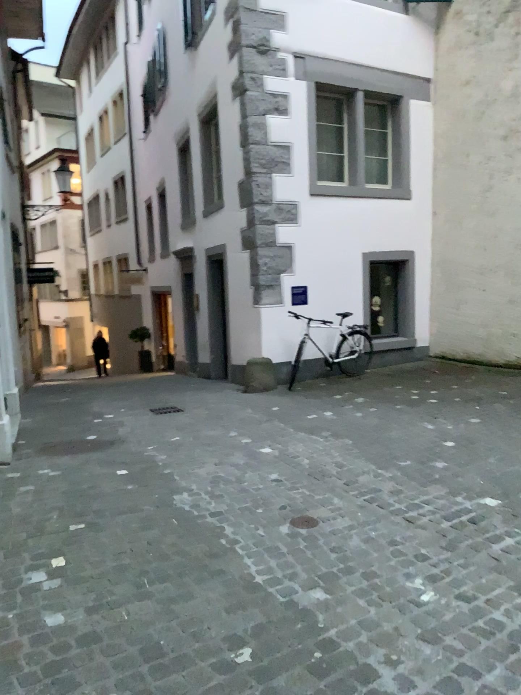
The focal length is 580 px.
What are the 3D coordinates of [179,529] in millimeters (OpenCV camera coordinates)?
(-460, 1086, 3318)

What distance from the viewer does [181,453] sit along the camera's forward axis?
499 cm

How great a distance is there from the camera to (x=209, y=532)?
327 centimetres

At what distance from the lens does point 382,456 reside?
15.1ft

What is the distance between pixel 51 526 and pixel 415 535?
208 centimetres

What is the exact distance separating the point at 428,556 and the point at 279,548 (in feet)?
2.48

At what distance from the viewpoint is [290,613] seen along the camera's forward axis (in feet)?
7.91

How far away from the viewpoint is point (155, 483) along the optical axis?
4.18m

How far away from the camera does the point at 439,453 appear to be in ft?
14.9

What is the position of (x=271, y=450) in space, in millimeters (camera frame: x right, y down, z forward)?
(103, 949, 4961)

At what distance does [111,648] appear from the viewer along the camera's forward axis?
7.21 ft

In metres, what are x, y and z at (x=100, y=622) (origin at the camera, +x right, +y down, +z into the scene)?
(-0.65, 1.16, 2.38)

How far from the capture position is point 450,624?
232 centimetres

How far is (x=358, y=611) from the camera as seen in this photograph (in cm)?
242

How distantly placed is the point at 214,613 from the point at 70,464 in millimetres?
2697
